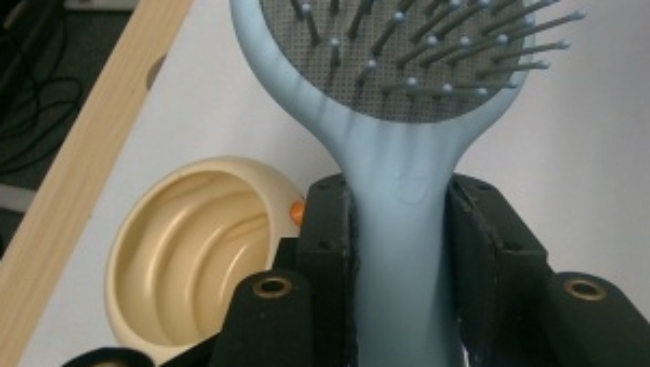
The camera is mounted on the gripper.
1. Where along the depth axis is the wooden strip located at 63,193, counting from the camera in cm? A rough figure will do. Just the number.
43
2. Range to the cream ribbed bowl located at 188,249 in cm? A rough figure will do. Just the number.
26
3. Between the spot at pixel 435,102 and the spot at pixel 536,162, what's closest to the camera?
spot at pixel 435,102
